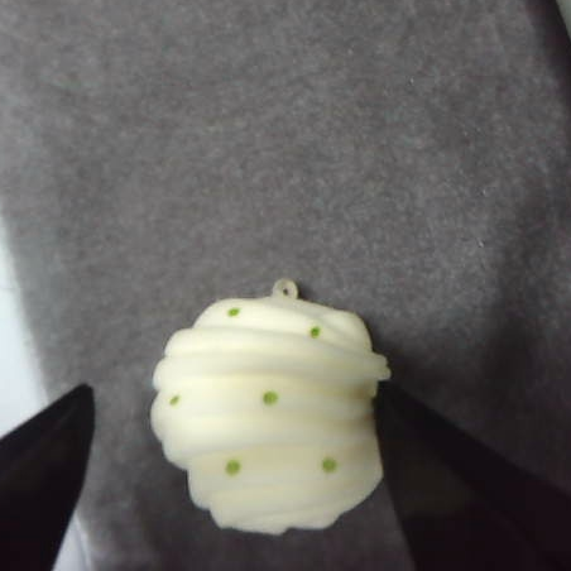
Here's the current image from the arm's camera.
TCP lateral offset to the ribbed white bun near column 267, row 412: Right by 0.6cm
